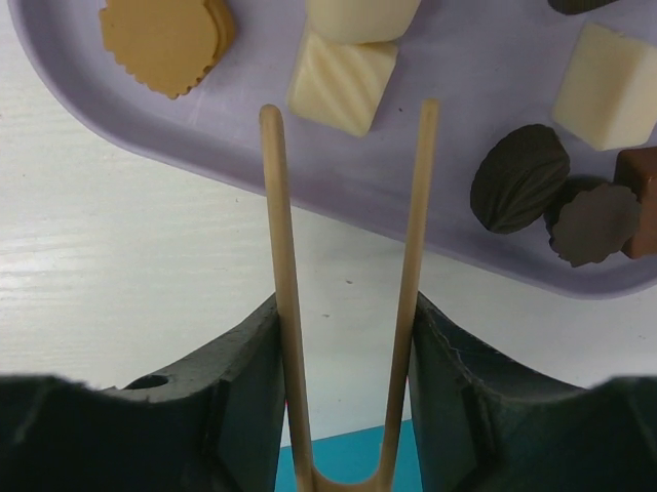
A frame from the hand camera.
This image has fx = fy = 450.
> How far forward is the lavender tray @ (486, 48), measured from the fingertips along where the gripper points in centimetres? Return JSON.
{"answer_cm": 4.3}
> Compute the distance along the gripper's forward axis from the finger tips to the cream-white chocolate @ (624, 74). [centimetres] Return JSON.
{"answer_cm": 2.1}
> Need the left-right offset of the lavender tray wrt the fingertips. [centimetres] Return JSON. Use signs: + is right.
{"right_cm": 4.0}
